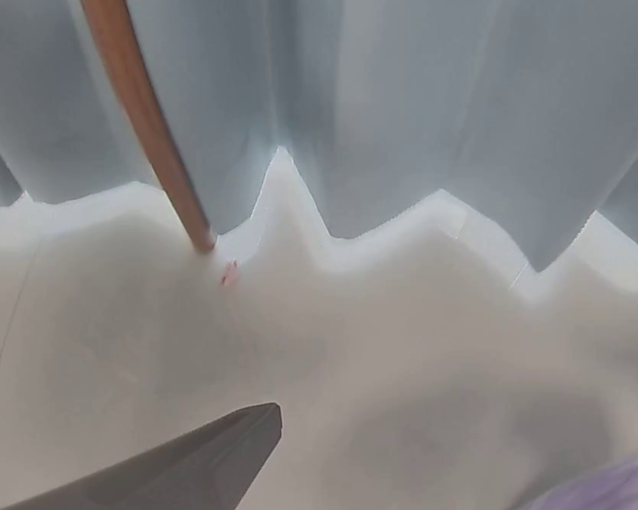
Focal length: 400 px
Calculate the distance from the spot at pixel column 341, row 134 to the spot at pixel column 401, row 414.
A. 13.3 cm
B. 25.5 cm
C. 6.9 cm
B.
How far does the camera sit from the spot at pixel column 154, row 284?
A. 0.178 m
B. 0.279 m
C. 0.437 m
C.
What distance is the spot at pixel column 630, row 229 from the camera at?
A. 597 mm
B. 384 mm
B.
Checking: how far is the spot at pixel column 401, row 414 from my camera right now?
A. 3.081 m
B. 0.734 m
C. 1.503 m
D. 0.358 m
D.
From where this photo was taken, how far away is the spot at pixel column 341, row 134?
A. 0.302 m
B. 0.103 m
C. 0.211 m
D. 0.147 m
A.
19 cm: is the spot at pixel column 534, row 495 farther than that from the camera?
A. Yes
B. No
A.
